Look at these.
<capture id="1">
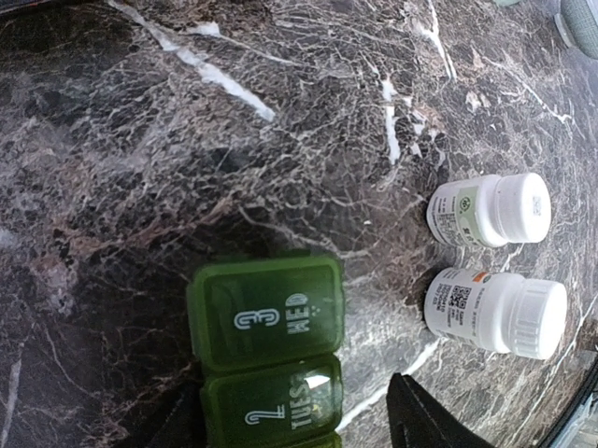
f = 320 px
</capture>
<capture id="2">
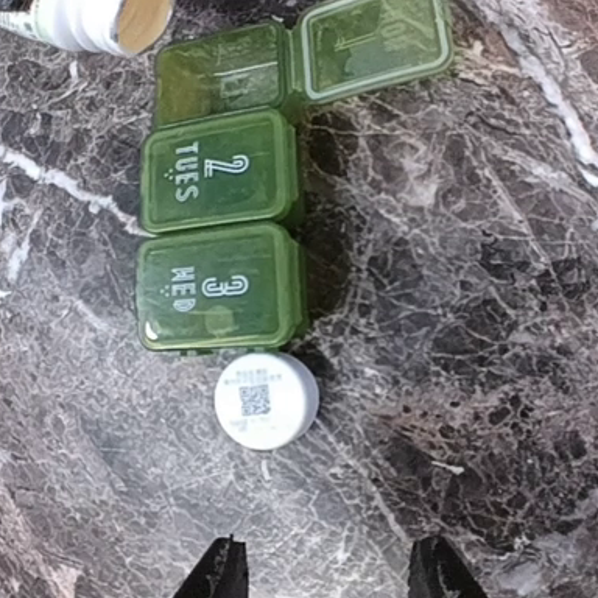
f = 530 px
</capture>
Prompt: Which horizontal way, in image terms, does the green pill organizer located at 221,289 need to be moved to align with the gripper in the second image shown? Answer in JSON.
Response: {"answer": "right"}

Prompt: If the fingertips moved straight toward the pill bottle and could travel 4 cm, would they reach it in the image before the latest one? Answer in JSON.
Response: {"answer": false}

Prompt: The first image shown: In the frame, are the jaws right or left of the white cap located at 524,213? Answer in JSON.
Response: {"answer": "left"}

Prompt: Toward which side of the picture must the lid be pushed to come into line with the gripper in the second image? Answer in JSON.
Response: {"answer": "right"}

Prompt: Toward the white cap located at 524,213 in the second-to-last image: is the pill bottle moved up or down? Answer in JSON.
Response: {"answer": "up"}

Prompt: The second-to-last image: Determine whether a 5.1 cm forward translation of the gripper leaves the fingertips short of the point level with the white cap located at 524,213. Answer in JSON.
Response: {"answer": false}

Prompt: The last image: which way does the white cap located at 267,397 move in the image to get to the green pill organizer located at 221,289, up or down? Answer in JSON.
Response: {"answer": "up"}

